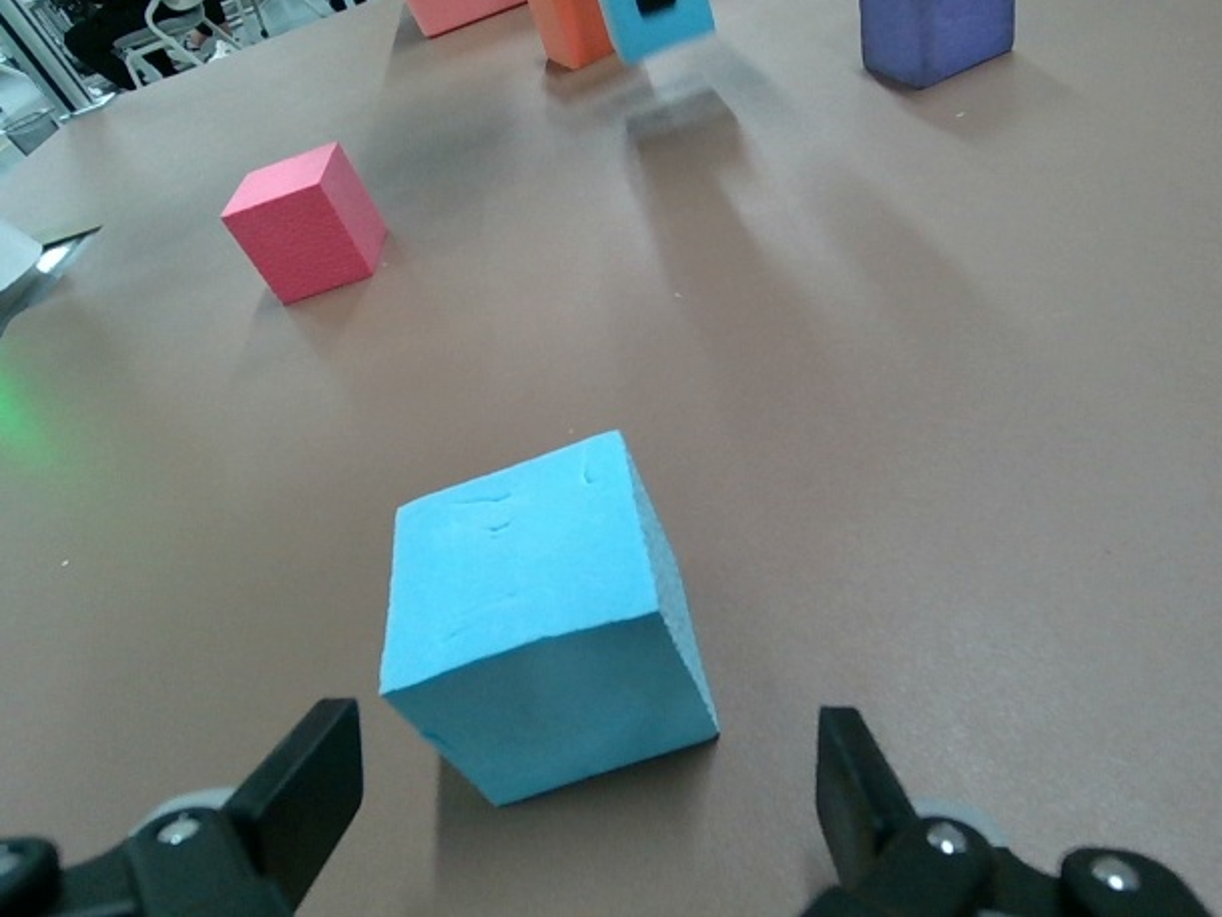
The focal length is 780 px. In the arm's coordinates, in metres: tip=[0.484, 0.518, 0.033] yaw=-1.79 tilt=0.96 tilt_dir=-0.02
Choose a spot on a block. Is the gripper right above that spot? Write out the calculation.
Block: pixel (542, 655)
Going straight down, the gripper lands at: (651, 799)
Offset right in the image ≈ -0.009 m
Offset up in the image ≈ 0.011 m
Image right, in the arm's axes = (cos(yaw), sin(yaw)) = (cos(-1.79), sin(-1.79)) = (-0.217, -0.976)
Image up, in the arm's axes = (-sin(yaw), cos(yaw)) = (0.976, -0.217)
Move = offset right · image right + offset up · image up = -0.009 · (-0.217, -0.976) + 0.011 · (0.976, -0.217) = (0.013, 0.006) m
Goal = tip + move = (0.484, 0.518) + (0.013, 0.006) = (0.497, 0.524) m
Distance to move = √(0.013² + 0.006²) = 0.014 m
Lined up (within 0.02 m)? 0.014 < 0.02, so yes
